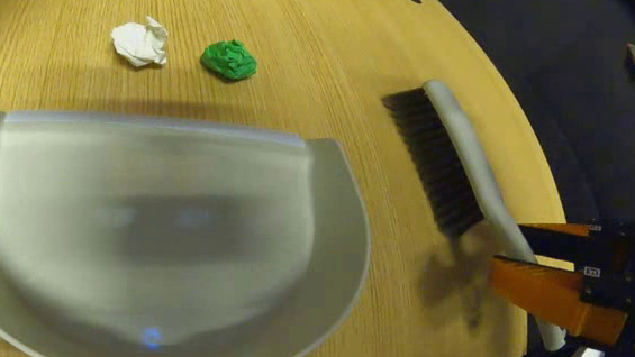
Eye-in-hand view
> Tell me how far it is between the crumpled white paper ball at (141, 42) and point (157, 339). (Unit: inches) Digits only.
7.3
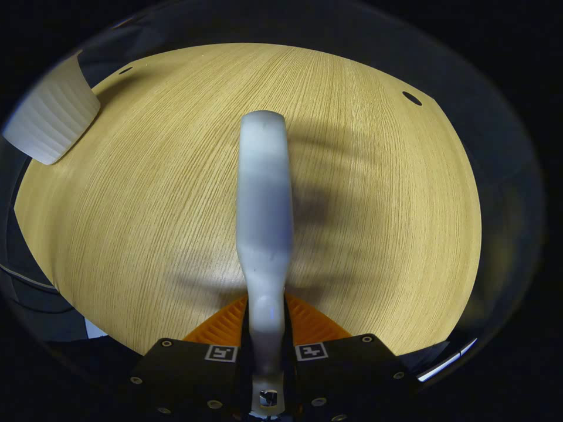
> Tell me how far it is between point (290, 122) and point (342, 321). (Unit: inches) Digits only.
9.6
